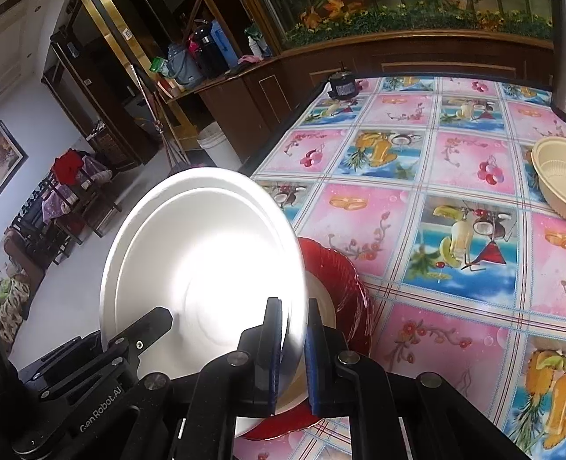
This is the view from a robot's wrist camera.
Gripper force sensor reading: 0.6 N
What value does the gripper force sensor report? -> 0.6 N
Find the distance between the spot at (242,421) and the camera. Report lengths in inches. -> 4.2 inches
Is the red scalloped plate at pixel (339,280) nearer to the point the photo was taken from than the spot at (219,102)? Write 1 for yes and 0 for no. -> 1
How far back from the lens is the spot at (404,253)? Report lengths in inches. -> 10.7 inches
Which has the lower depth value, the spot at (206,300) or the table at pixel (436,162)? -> the spot at (206,300)
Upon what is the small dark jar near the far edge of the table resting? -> On the patterned tablecloth.
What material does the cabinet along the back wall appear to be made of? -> The cabinet appears to be made of dark brown wood.
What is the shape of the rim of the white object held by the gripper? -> The rim is round.
